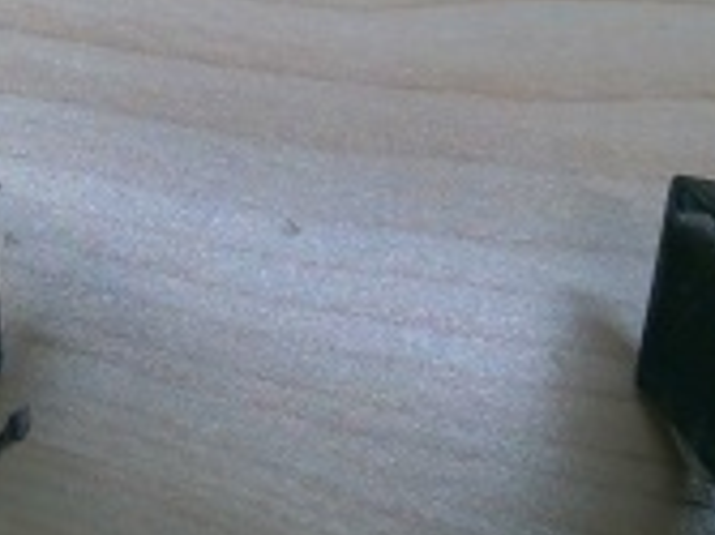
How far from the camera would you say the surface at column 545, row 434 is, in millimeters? Around 104 millimeters.
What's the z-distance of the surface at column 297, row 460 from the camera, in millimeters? The camera is 100 millimeters from the surface at column 297, row 460.
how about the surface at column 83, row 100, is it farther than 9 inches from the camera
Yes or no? No
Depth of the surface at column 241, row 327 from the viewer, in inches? 4.1 inches from the camera.
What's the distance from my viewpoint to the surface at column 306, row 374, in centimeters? I'd say 10.4 centimeters.
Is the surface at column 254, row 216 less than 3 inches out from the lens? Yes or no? No
